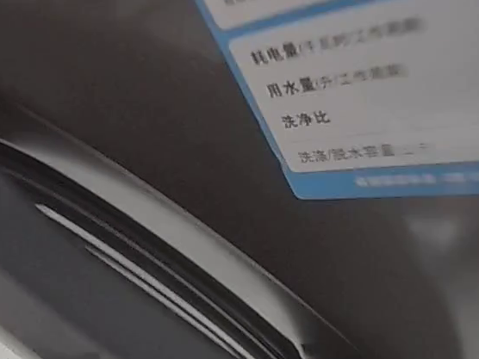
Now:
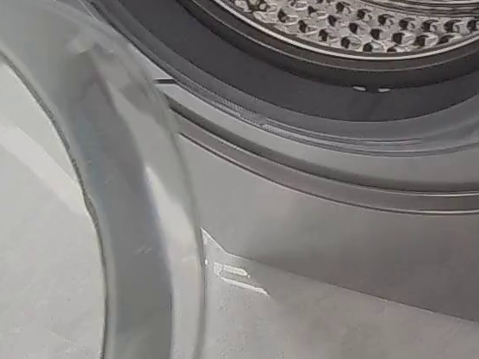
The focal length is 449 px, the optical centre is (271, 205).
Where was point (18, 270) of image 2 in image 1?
out of view
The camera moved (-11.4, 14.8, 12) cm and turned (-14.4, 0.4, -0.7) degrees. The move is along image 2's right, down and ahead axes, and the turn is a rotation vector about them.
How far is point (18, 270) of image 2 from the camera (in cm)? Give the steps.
Same point in image 1: out of view, so can't triangulate
Estimated depth ≈ 92.0 cm
